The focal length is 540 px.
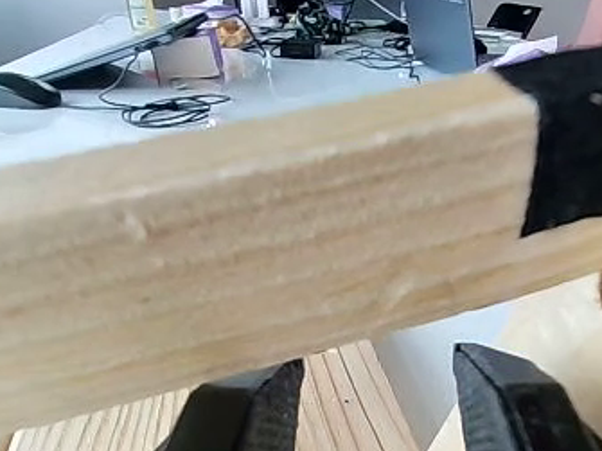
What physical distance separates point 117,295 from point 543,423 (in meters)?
0.052

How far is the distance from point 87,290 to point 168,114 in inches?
28.29

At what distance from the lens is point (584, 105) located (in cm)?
6.2

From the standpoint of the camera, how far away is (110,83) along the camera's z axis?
91.2 cm

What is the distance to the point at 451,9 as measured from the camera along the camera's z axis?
0.922 m

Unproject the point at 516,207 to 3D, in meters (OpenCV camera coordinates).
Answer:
(0.027, -0.002, 0.067)

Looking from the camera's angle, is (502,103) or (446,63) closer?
(502,103)

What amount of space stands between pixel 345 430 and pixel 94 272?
0.164m

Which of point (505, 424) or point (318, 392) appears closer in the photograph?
point (505, 424)

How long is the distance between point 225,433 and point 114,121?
709 mm

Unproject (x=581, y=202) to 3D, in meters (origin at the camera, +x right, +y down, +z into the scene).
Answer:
(0.036, -0.003, 0.068)

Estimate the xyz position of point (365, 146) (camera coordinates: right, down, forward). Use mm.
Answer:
(7, -8, 61)

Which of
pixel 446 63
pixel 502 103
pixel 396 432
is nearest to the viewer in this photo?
pixel 502 103

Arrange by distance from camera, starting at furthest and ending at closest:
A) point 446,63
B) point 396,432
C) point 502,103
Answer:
point 446,63 → point 396,432 → point 502,103

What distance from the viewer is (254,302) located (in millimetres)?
68

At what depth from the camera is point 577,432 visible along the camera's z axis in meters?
0.059

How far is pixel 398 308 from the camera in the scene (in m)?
0.073

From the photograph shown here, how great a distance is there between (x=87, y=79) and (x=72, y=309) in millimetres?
911

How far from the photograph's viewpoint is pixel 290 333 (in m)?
0.072

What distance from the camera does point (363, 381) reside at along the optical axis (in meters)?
0.230

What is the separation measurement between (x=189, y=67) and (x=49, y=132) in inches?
13.51

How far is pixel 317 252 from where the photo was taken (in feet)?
0.217
